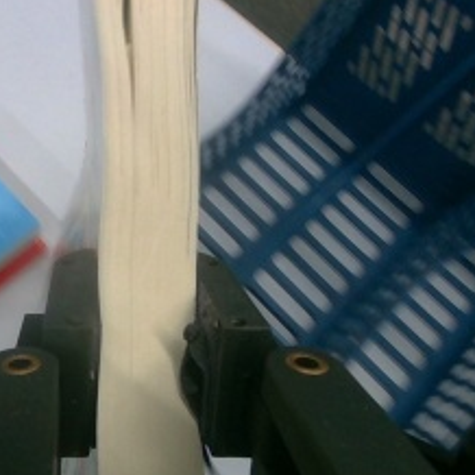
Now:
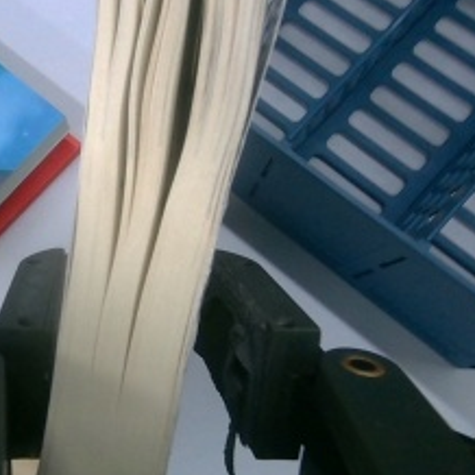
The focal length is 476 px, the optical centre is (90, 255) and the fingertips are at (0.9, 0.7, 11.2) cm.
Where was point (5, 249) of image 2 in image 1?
out of view
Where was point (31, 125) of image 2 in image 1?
[7, 225]
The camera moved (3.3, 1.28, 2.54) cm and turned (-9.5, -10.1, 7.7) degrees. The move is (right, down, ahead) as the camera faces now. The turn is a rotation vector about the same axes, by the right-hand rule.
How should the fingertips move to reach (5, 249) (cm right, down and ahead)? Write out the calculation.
Same point in image 1: out of view, so can't triangulate
Depth ≈ 34.8 cm
Right of the camera = (x - centre x) · depth / focal length = (5 - 90) · 34.8 / 476 = -6.2 cm
Down from the camera = (y - centre y) · depth / focal length = (249 - 255) · 34.8 / 476 = -0.4 cm
From the fingertips = (right, down, depth) - fingertips = (-6.2, -0.4, 34.8) - (0.9, 0.7, 11.2) = (-7.1, -1.1, 23.6) cm
Between the fingers? no
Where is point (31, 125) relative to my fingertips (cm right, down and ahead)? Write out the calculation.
Same point in image 1: (7, 225)
Lens distortion: small
Without the rotation = (7, 225) rotated by (9.5, 10.1, -7.7) degrees = (82, 151)
Disparity in x = 82 - 31 = 51 px
Pixels from centre = 82 - 90 = -8 px
Depth = (focal length · move right - pixels from centre · move ahead) / disparity = (476 · 3.3 - (-8) · 2.54) / 51 = (1570.8 - (-20.32)) / 51 = 1591.12 / 51 = 31.2 cm
Right of the camera = (x - centre x) · depth / focal length = (31 - 90) · 31.2 / 476 = -3.9 cm
Down from the camera = (y - centre y) · depth / focal length = (125 - 255) · 31.2 / 476 = -8.5 cm
From the fingertips = (right, down, depth) - fingertips = (-3.9, -8.5, 31.2) - (0.9, 0.7, 11.2) = (-4.8, -9.2, 20.0) cm
Between the fingers? no
